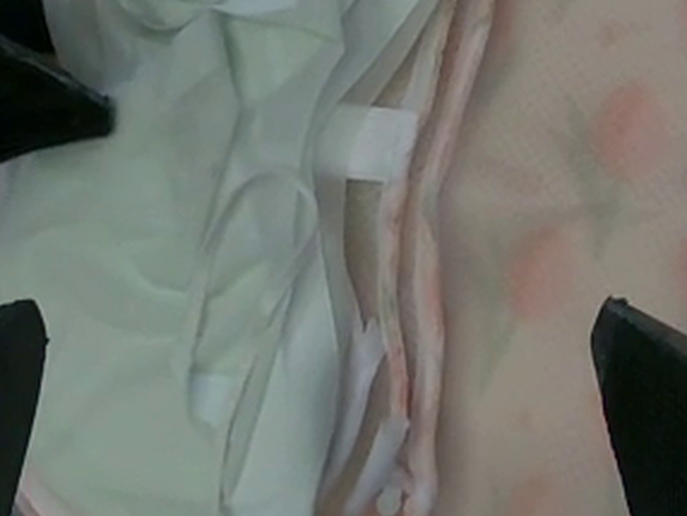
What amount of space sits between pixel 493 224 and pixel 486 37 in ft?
0.189

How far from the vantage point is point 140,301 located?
309mm

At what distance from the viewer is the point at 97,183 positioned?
0.999 ft

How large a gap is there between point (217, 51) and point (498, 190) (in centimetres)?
9.5

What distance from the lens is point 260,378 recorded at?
0.941 feet

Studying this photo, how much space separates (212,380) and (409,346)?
6.2 centimetres

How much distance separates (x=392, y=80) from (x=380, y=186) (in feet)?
0.107

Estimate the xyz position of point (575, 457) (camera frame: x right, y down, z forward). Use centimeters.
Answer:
(6.8, 5.8, 28.5)

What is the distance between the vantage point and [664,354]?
11.8 centimetres

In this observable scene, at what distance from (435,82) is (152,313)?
11.7cm

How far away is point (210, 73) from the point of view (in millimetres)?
283

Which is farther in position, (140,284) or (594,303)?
(140,284)

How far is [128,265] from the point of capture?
0.309m

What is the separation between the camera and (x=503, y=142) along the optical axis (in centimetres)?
28.8

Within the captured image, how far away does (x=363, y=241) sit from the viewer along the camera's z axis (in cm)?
29.1

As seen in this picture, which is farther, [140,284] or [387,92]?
[140,284]

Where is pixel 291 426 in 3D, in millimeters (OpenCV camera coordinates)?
(-15, 49, 282)

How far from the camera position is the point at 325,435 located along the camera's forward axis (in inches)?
11.14

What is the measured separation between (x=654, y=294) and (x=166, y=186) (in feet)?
0.491

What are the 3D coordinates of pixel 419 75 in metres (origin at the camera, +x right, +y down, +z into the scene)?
(0.022, -0.054, 0.278)
